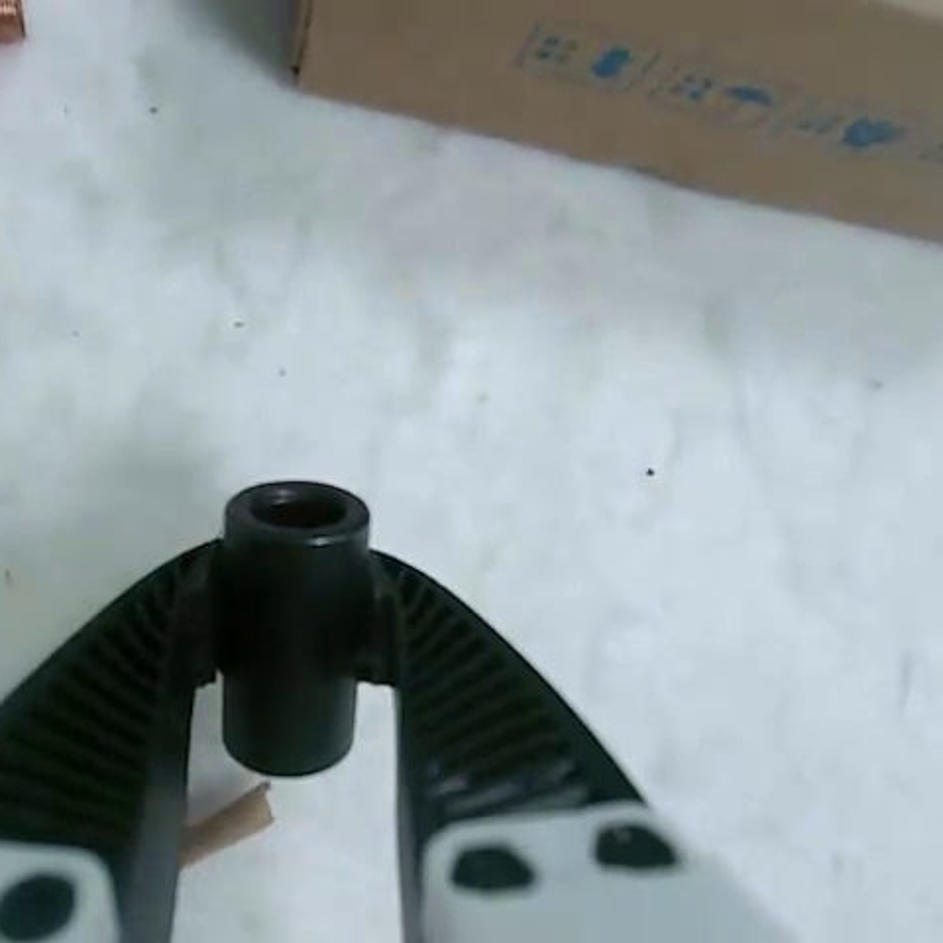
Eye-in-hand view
[INFO] the smooth black sleeve at (297, 678) max extent: 40 millimetres.
[INFO] gripper opening for the smooth black sleeve at (297, 678): 25 millimetres.
